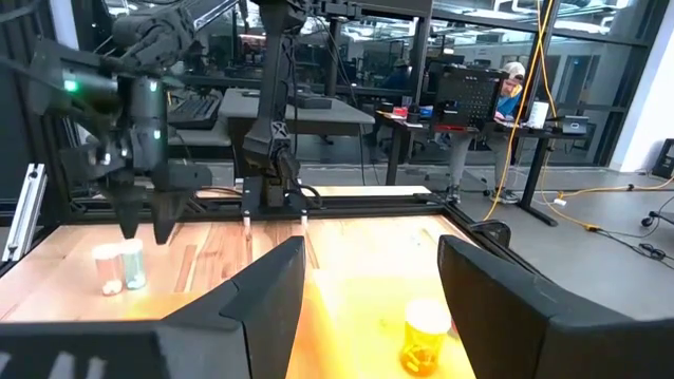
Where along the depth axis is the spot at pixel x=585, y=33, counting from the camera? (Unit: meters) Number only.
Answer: 4.055
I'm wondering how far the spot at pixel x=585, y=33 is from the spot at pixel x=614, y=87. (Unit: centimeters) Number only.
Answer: 85.5
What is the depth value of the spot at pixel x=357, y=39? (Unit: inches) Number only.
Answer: 139.7
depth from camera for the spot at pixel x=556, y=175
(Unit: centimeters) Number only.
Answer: 424.0
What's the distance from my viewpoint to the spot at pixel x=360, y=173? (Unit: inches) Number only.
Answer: 143.4
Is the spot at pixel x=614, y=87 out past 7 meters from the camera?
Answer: No.
